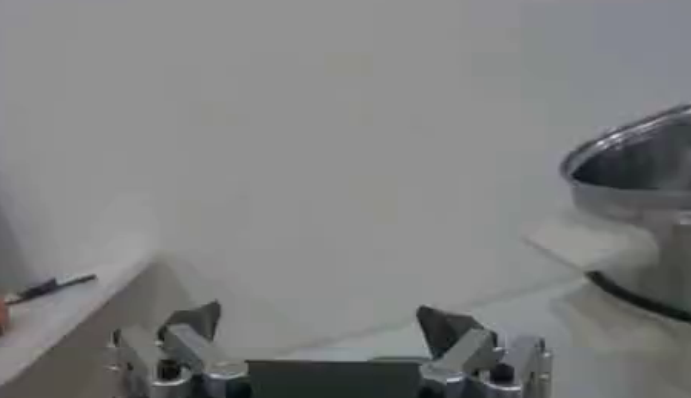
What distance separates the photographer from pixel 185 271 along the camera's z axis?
29.23 inches

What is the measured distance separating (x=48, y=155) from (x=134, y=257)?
204mm

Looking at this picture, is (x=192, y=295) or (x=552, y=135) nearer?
(x=552, y=135)

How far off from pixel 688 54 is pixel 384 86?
14.26 inches

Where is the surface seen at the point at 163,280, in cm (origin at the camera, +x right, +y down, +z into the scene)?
(-27.6, 12.3, 74.7)

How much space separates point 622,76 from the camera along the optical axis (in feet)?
2.17

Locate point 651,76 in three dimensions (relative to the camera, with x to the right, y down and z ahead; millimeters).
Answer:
(375, -152, 657)

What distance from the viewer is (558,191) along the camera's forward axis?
2.287 feet

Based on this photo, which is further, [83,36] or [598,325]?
[83,36]

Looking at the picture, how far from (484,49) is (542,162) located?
0.543 ft

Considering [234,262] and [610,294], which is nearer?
[610,294]

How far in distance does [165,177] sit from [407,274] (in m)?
0.38

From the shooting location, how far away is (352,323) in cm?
74.7

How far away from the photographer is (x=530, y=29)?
0.66m

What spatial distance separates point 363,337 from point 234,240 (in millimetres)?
233

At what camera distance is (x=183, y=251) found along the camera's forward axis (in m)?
0.74

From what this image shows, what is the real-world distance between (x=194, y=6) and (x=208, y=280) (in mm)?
391

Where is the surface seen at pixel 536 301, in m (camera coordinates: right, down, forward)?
(0.243, 0.132, 0.678)

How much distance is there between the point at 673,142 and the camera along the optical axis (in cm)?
46.0

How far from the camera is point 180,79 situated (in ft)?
2.26

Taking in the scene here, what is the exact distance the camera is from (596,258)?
11.81 inches
